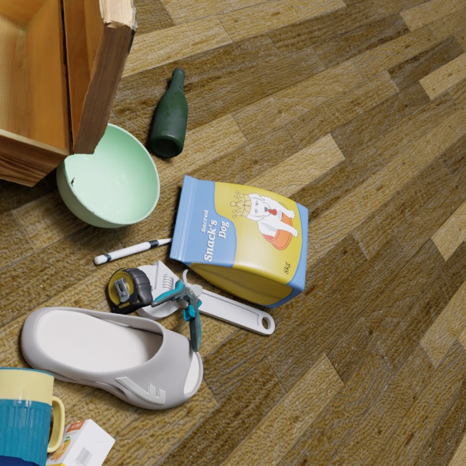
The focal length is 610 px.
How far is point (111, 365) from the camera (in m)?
0.731
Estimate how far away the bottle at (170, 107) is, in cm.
99.7
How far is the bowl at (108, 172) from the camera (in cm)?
84.4
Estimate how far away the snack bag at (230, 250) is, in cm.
94.7
